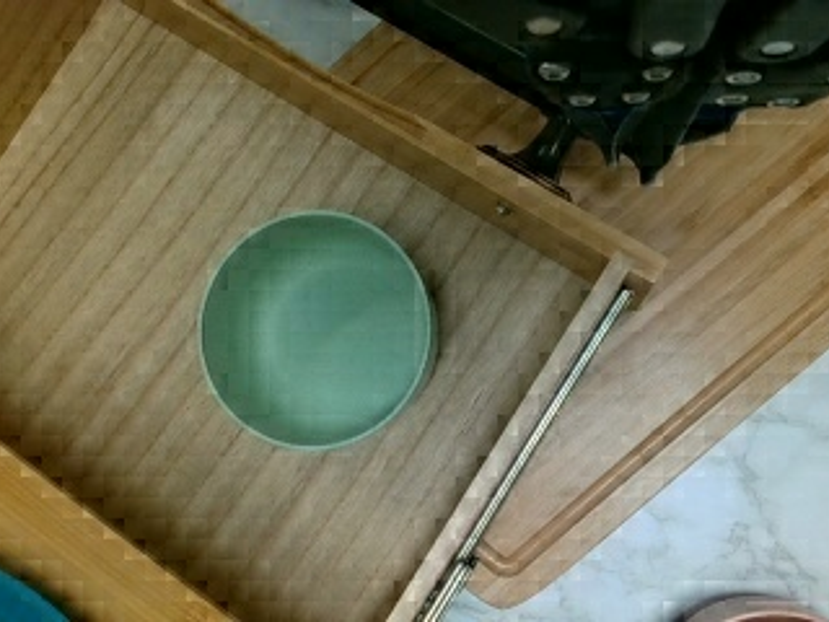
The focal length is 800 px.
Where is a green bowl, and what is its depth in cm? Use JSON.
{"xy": [317, 333], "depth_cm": 42.0}
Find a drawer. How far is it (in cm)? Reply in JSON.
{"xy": [112, 195], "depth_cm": 45.0}
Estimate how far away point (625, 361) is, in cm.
42.2
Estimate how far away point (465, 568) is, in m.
0.349
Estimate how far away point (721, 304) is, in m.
0.420
